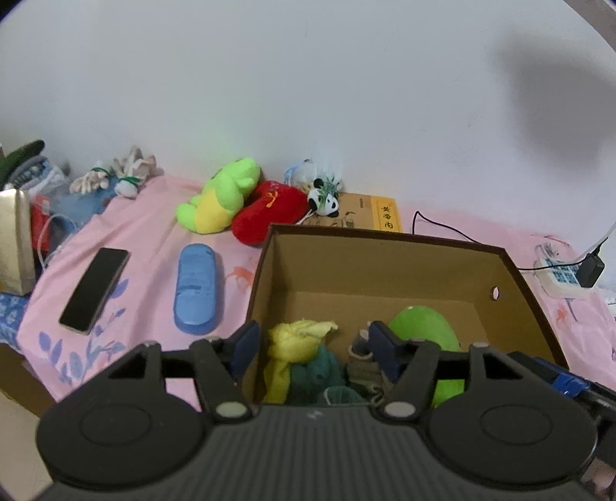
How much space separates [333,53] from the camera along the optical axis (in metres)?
0.420

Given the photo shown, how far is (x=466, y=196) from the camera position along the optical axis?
57.9 cm

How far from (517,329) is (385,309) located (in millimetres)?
189

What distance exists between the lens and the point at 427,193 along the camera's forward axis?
58.6cm

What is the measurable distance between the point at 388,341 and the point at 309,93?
0.497 metres

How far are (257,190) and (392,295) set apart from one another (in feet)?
1.085

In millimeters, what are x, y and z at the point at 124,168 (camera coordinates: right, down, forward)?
(-457, -208, 541)

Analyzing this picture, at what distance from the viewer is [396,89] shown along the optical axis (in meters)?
0.452

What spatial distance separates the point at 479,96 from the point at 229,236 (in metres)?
0.550

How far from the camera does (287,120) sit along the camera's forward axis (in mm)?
513

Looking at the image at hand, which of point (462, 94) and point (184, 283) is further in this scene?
point (462, 94)

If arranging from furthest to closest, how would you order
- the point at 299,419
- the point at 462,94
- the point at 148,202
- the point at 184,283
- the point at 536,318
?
1. the point at 148,202
2. the point at 462,94
3. the point at 184,283
4. the point at 536,318
5. the point at 299,419

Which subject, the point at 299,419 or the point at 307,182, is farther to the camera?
the point at 307,182

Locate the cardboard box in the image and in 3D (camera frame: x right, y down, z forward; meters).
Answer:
[385,266], at (0.088, 0.013, 0.368)

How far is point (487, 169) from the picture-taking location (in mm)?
527

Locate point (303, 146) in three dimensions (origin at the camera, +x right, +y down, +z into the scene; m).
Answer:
(-0.029, -0.221, 0.546)

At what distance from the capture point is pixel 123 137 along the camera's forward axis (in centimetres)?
54.0

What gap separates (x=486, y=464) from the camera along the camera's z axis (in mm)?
37

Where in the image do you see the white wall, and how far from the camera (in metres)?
(308, 96), 0.479 metres
